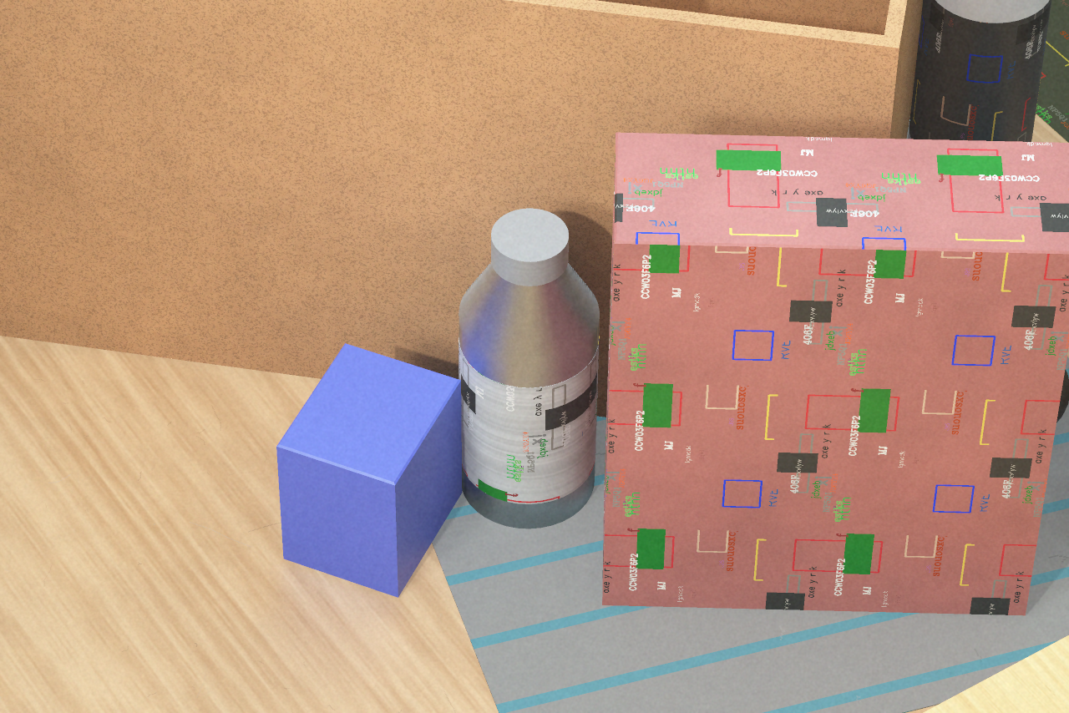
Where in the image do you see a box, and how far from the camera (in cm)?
(832, 371), 134.3 cm

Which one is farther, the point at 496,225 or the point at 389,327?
the point at 389,327

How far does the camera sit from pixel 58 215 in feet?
4.88

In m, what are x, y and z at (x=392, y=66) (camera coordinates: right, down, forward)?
(-0.055, -0.112, 1.397)

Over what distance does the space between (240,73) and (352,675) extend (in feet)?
0.79

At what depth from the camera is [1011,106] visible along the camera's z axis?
1576mm

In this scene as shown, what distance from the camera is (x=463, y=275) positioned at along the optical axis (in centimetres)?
147.0

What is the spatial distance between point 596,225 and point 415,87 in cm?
9.5

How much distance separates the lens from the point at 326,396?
4.683 ft

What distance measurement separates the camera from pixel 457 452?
145.9 centimetres

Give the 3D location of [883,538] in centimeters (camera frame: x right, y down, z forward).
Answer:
(13.6, 7.1, 140.8)

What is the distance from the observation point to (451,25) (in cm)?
137.7

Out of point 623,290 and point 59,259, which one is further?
point 59,259

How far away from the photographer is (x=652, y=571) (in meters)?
1.43

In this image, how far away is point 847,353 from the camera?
1.34 m

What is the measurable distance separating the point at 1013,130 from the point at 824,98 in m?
0.24

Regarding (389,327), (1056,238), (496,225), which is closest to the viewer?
(1056,238)

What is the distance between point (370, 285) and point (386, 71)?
0.386 feet
